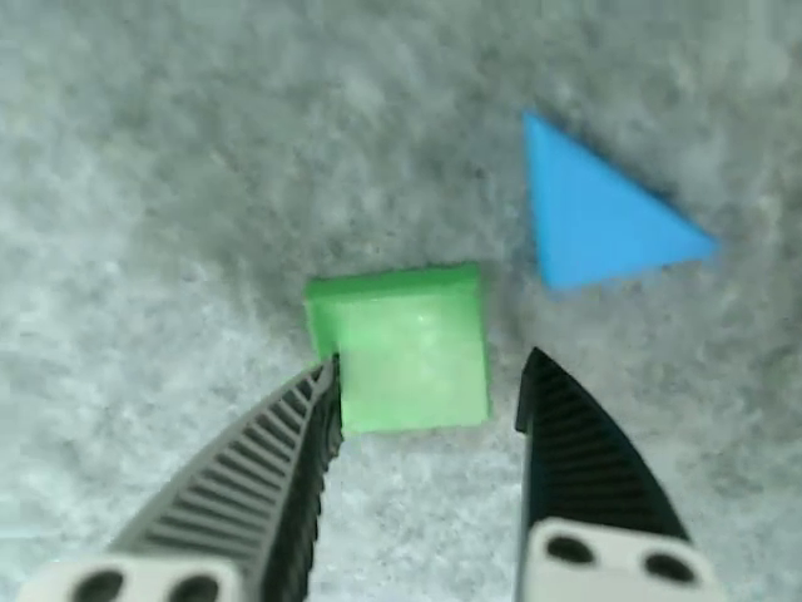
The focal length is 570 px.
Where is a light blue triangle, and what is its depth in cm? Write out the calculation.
Position in the image: (595, 217)
Opposite edges: (548, 286), (624, 175)
Apparent size = sqrt((624 - 548)^2 + (286 - 175)^2) = 135 px
Actual size: about 2.4 cm
Depth = focal length * actual size / apparent size = 570 * 2.4 / 135 = 10.1 cm
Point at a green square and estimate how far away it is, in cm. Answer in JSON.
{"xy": [404, 350], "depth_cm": 11.3}
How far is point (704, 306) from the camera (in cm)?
12.5
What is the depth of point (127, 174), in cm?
10.1
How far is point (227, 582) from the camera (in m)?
0.068
